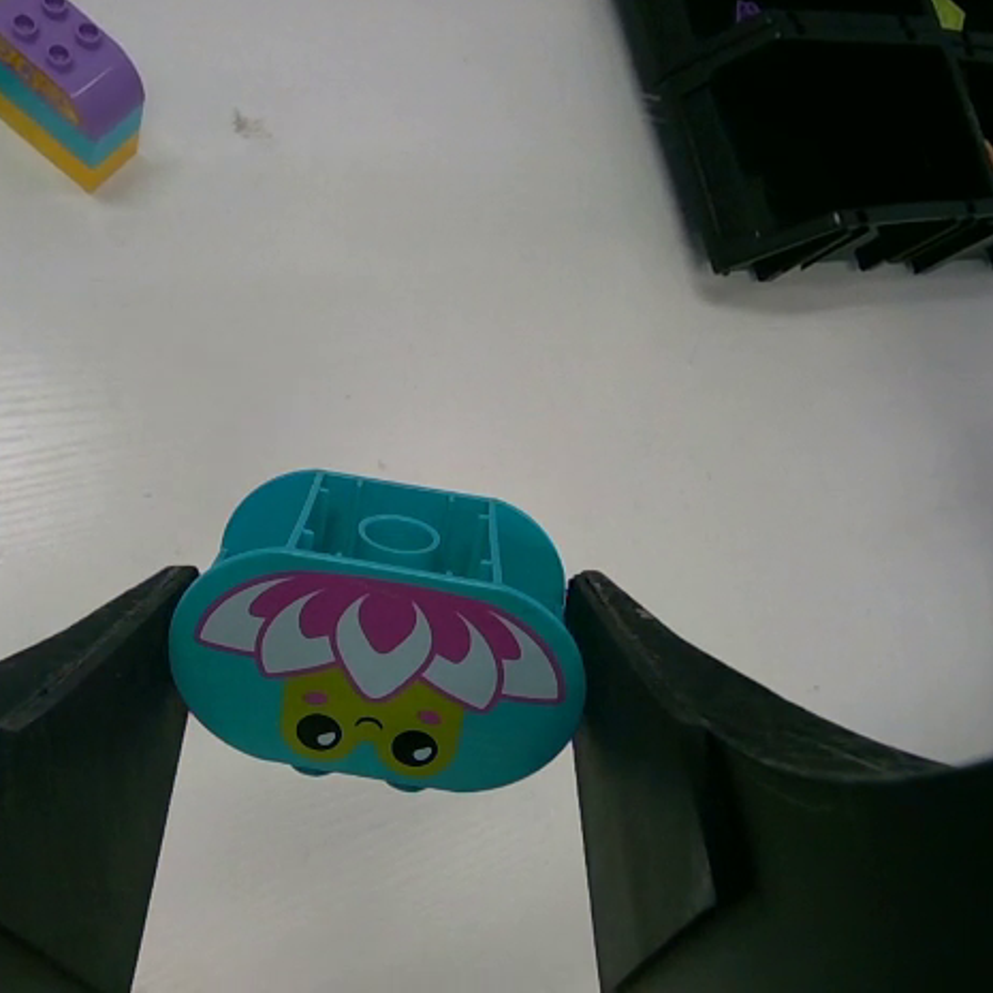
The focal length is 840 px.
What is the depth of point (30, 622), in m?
0.321
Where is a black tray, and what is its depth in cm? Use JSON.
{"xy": [859, 152], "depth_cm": 55.4}
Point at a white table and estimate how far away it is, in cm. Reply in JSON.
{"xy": [434, 289], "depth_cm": 42.2}
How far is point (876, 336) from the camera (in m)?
0.541
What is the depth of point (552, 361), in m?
0.439
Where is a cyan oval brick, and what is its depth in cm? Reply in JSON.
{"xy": [368, 541], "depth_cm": 12.8}
